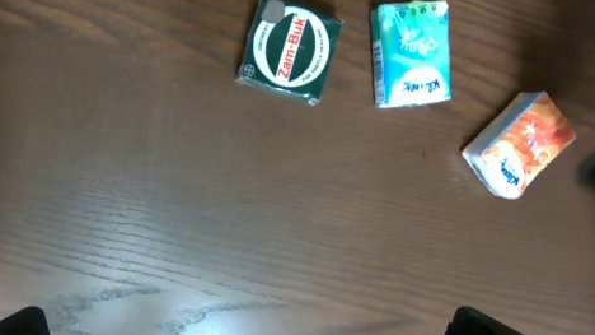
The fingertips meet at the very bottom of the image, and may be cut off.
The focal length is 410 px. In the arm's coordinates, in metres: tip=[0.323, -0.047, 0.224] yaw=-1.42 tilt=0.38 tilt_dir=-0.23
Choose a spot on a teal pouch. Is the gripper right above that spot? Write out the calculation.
Teal pouch: at (410, 24)
Going straight down, the gripper lands at: (199, 197)
Error right in the picture ≈ 0.151 m
Error up in the picture ≈ 0.130 m
Picture right, in the arm's axes = (cos(yaw), sin(yaw)) = (cos(-1.42), sin(-1.42)) = (0.150, -0.989)
Picture up, in the arm's axes = (-sin(yaw), cos(yaw)) = (0.989, 0.150)
Move = error right * picture right + error up * picture up = 0.151 * (0.150, -0.989) + 0.130 * (0.989, 0.150) = (0.151, -0.130) m
Target = tip + move = (0.323, -0.047) + (0.151, -0.130) = (0.474, -0.177) m
Length of the move = sqrt(0.151^2 + (-0.130)^2) = 0.199 m
Lined up (within 0.02 m)? 0.199 >= 0.02, so no
